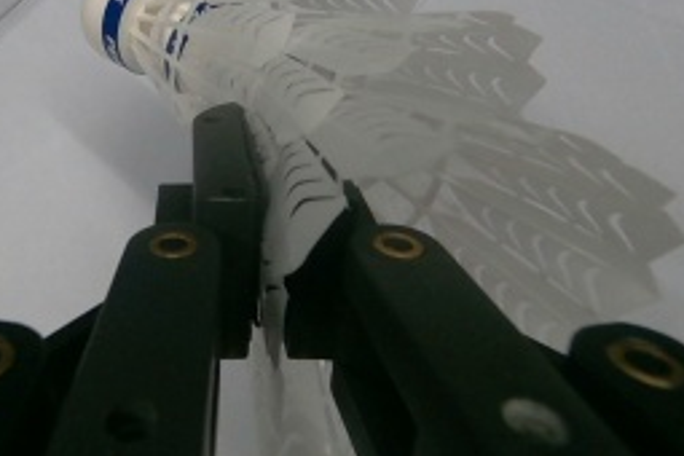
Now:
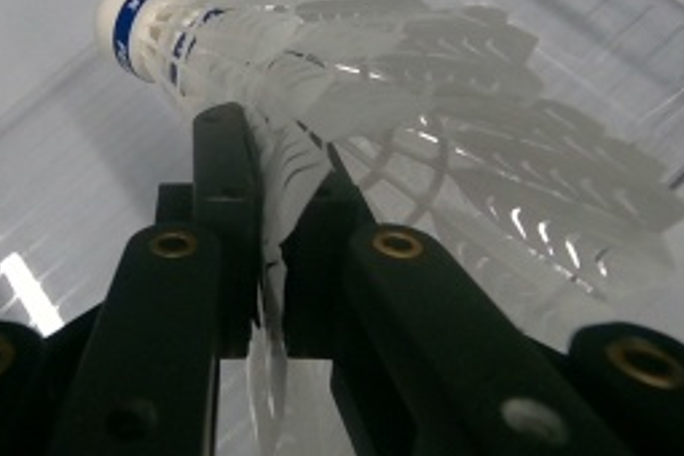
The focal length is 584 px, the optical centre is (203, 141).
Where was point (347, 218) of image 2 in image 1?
on the gripper
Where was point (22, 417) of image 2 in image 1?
on the gripper
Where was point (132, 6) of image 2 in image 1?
moved
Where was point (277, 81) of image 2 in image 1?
moved
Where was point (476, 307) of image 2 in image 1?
on the gripper
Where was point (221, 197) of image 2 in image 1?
on the gripper
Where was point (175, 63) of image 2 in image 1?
moved
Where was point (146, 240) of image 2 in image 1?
on the gripper
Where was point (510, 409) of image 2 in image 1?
on the gripper
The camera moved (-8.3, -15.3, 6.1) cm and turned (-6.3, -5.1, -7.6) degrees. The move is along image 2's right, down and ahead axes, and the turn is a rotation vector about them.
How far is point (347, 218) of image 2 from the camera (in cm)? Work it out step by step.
Same point in image 1: it moves with the camera, so can't triangulate
Depth ≈ 8.4 cm
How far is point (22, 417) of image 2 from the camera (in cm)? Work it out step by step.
Same point in image 1: it moves with the camera, so can't triangulate
Depth ≈ 5.2 cm
